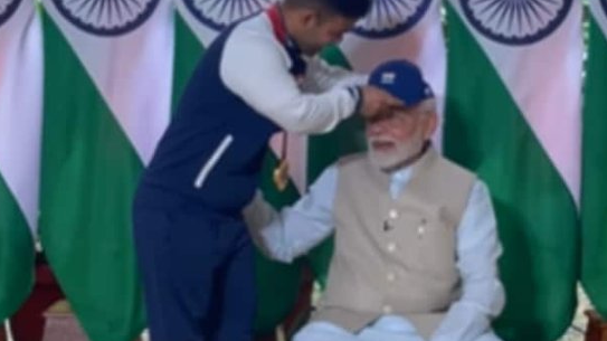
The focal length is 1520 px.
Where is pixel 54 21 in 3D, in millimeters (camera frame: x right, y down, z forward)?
(-553, -329, 3394)

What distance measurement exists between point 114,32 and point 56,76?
0.17m

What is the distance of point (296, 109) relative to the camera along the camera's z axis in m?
2.96

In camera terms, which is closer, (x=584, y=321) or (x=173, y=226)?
(x=173, y=226)

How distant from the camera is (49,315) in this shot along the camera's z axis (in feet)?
11.6

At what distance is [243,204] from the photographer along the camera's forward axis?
10.4 feet

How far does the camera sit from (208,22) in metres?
3.38

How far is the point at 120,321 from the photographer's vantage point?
3466 mm

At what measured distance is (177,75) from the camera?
340cm

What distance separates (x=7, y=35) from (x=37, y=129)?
8.7 inches

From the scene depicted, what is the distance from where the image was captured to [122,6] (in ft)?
11.1

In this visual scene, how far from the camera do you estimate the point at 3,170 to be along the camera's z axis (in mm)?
3446

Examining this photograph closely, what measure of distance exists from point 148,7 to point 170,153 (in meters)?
0.43

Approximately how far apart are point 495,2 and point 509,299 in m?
0.66

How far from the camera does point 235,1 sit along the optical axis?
133 inches

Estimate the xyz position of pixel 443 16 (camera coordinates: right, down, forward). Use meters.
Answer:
(0.31, -0.34, 3.41)

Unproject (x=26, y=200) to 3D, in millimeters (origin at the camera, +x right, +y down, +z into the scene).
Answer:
(-628, 68, 3459)

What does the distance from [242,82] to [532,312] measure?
91cm

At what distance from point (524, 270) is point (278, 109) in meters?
0.79

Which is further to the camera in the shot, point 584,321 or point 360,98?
point 584,321
